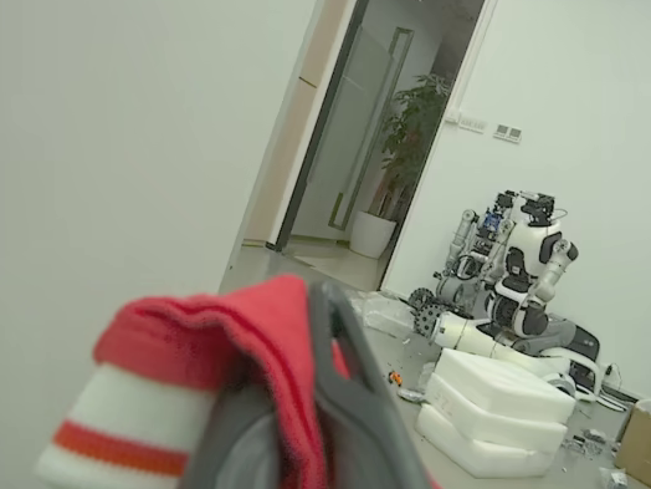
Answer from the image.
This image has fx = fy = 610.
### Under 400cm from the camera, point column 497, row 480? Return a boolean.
true

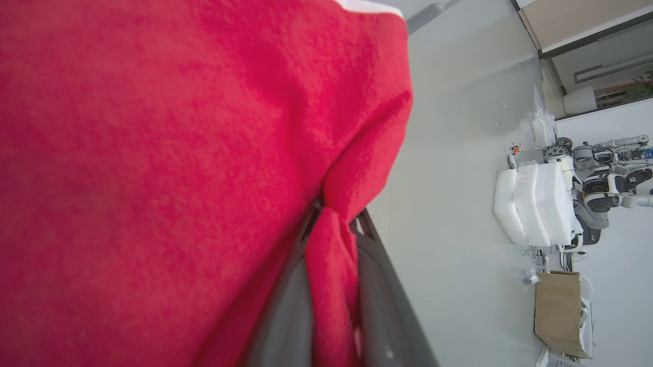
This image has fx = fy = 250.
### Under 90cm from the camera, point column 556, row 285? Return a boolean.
false

